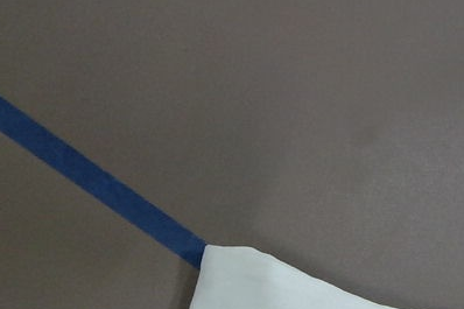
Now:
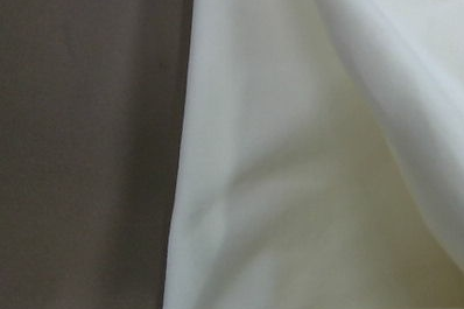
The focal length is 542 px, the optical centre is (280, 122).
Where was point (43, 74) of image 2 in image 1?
out of view
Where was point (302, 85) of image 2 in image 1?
out of view
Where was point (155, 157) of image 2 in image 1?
out of view
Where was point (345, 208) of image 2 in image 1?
out of view
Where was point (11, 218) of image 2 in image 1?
out of view
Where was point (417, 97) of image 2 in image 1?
out of view
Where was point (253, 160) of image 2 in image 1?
out of view
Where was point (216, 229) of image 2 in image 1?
out of view
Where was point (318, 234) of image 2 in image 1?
out of view
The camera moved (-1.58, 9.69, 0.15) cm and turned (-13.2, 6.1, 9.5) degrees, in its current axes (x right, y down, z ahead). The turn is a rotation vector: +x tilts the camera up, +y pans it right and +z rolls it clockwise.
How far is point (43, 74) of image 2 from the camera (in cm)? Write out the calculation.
In image 1: out of view, so can't triangulate
Estimated depth ≈ 18.2 cm
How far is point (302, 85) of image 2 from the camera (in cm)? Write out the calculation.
In image 1: out of view, so can't triangulate
Estimated depth ≈ 21.3 cm
